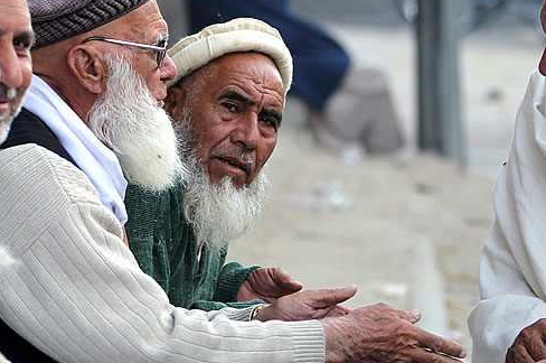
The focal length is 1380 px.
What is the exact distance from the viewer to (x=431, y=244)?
900cm

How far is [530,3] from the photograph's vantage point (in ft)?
62.0

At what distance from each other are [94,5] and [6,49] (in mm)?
450

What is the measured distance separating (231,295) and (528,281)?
0.88 metres

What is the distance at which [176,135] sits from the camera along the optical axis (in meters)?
3.88

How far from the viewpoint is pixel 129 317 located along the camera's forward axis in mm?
3072

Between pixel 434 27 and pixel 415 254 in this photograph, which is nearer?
pixel 415 254

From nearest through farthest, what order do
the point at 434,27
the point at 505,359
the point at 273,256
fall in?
the point at 505,359 < the point at 273,256 < the point at 434,27

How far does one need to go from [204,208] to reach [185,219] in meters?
0.06

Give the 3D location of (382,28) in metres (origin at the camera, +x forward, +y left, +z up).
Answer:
(21.18, -1.66, 2.33)

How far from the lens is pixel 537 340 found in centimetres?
356

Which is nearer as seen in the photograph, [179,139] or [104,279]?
[104,279]

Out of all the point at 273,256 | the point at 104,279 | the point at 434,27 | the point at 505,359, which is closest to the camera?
the point at 104,279

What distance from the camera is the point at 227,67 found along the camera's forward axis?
12.8 feet

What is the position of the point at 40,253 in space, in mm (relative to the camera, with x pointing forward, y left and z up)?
(3038, 514, -160)

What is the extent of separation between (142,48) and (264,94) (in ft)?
1.46

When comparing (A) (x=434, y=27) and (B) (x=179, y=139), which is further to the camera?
(A) (x=434, y=27)

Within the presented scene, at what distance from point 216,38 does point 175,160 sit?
457 millimetres

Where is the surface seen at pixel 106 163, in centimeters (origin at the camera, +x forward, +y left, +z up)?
(334, 40, 4)

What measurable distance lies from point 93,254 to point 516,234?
1.40 meters

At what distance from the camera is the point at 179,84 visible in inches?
156

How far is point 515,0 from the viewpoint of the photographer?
1900cm

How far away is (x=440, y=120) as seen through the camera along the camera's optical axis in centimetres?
1191
